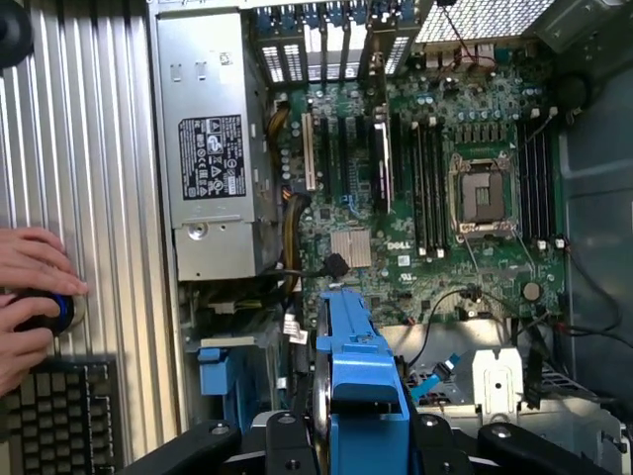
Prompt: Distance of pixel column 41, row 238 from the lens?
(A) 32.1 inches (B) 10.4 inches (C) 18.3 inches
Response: (C)

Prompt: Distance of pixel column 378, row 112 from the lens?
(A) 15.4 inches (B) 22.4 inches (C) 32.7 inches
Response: (A)

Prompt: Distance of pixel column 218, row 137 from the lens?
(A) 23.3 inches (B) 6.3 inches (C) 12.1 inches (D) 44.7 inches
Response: (C)

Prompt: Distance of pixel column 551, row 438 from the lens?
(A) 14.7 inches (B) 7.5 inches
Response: (A)

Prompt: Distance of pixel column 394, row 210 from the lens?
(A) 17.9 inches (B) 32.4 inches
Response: (A)

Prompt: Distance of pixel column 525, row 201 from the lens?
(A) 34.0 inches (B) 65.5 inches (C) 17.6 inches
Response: (C)

